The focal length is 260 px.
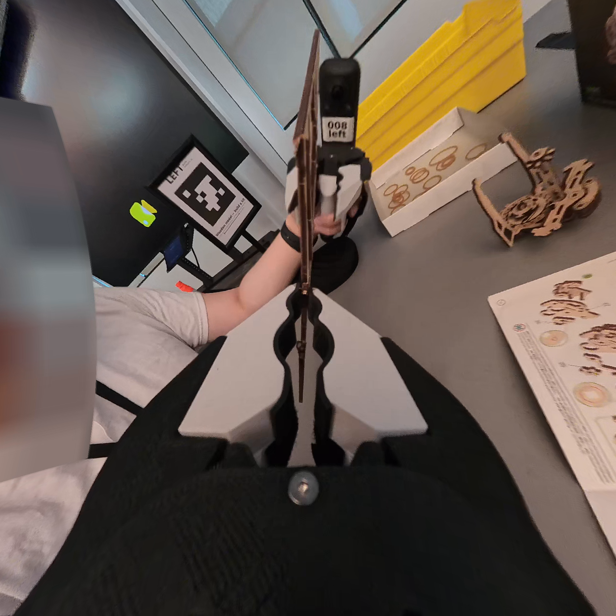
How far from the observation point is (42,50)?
1.128 metres

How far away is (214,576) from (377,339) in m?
0.073

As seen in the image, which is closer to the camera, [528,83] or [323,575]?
[323,575]

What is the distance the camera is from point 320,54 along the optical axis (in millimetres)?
2191

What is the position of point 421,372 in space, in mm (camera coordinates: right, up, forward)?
(35, -20, 80)

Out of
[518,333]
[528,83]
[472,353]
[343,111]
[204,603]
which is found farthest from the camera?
[528,83]

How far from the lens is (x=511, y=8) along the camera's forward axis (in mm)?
342

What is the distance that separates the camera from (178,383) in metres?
0.077

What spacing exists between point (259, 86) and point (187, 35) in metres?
0.632

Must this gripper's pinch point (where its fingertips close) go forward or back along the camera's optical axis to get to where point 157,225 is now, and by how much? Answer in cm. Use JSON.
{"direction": "forward", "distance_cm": 156.4}

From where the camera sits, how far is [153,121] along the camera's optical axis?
1.284 m

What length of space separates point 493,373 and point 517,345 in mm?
28

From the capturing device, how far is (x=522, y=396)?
0.186 metres

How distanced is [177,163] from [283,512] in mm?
1020

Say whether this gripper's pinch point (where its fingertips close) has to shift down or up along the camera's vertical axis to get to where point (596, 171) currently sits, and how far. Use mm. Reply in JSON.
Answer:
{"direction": "up", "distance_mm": 114}

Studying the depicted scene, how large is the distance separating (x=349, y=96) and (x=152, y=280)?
4502 millimetres

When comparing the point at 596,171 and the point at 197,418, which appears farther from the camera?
the point at 596,171

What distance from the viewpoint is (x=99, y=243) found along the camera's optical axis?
6.048 feet

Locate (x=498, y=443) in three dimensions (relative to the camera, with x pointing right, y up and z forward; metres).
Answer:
(0.133, -0.095, 0.180)

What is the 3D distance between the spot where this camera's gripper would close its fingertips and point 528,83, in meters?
0.514

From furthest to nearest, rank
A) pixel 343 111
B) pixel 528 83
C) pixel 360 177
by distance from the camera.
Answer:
pixel 528 83, pixel 343 111, pixel 360 177

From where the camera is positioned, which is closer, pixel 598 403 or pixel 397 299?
pixel 598 403

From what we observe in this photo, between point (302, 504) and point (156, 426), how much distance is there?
41mm

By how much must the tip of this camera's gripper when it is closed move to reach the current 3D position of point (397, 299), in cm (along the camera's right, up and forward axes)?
(11.2, -0.3, 16.6)

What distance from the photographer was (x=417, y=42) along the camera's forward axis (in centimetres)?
204.5

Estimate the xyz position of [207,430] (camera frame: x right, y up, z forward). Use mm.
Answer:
(-25, -31, 64)

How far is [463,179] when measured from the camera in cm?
33.2
